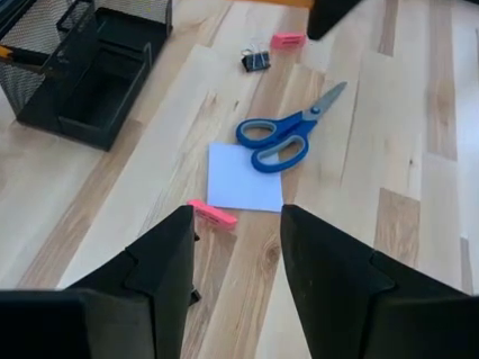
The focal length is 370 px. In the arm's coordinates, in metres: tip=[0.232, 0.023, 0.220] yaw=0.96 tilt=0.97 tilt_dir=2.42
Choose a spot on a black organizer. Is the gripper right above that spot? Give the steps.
Black organizer: pixel (87, 66)
Where the gripper would land: (175, 345)
Error right in the image ≈ -0.115 m
Error up in the image ≈ 0.265 m
Image right, in the arm's axes = (cos(yaw), sin(yaw)) = (cos(0.96), sin(0.96)) = (0.574, 0.819)
Image up, in the arm's axes = (-sin(yaw), cos(yaw)) = (-0.819, 0.574)
Move = error right × image right + error up × image up = -0.115 × (0.574, 0.819) + 0.265 × (-0.819, 0.574) = (-0.283, 0.058) m
New position = tip + move = (0.232, 0.023) + (-0.283, 0.058) = (-0.051, 0.081) m
Length of the move = √((-0.283)² + 0.058²) = 0.289 m
Lined up (within 0.02 m)? 0.289 ≥ 0.02, so no
